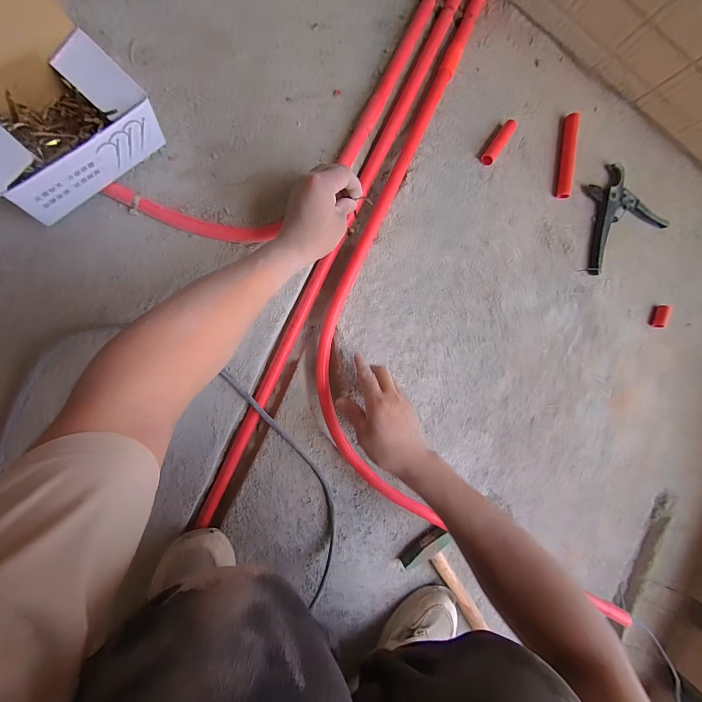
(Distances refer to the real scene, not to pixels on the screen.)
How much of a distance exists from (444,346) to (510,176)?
11.93 inches

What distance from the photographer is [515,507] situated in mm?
553

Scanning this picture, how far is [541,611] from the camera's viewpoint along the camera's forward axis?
290 mm

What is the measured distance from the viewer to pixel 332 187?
34.1 centimetres

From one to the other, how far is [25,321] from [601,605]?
1012 mm

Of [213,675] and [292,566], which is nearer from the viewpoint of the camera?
[213,675]

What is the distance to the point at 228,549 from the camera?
0.448 meters

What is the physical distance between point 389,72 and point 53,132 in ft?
1.466

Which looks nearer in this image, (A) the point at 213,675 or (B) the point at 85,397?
(A) the point at 213,675

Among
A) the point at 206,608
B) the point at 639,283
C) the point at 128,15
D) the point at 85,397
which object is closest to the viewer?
the point at 206,608

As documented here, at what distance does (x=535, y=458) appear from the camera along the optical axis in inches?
21.95

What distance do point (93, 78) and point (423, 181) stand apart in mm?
426

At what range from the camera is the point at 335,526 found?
490mm

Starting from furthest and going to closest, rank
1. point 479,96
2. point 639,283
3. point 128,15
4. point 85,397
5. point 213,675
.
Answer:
point 639,283
point 479,96
point 128,15
point 85,397
point 213,675

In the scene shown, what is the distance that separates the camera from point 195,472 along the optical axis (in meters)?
0.444

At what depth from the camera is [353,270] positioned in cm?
45.9

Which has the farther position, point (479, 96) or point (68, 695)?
point (479, 96)

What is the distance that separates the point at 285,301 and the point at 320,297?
2.52 inches

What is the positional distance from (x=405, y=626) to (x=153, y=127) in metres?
0.807

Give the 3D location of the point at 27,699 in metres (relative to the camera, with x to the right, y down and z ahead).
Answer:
(-0.133, 0.143, 0.123)

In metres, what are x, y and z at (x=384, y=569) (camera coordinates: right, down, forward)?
(0.057, 0.374, 0.513)

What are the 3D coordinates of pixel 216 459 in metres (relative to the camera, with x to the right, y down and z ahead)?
(-0.202, 0.164, 0.453)

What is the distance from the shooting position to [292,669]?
0.437 ft
